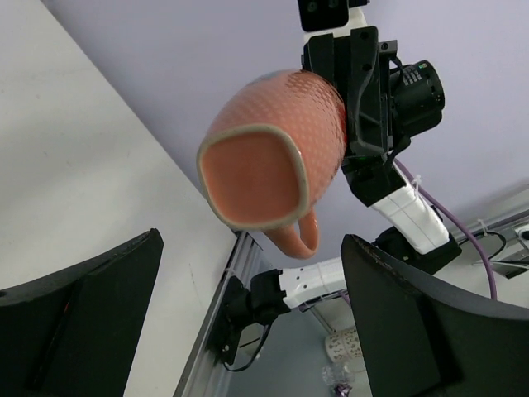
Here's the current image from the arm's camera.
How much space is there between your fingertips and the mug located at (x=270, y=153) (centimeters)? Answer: 4.2
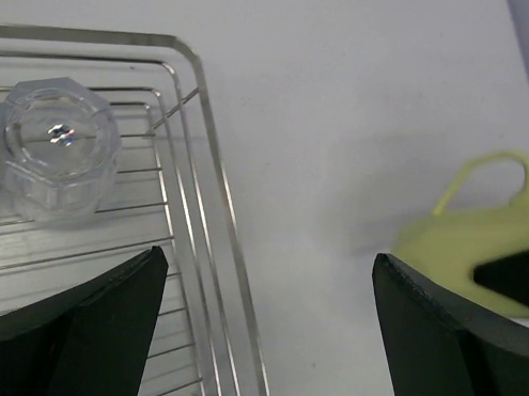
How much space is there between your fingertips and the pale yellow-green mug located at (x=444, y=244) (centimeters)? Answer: 20.2
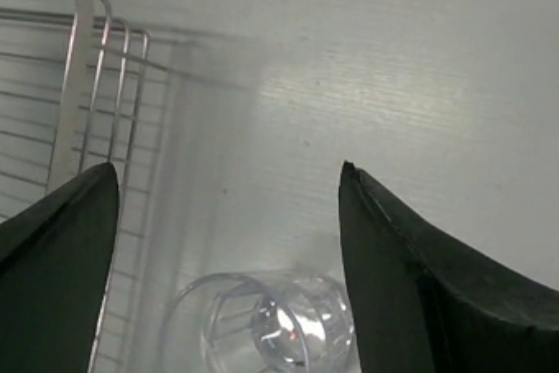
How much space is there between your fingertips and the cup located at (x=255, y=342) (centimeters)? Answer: 28.2
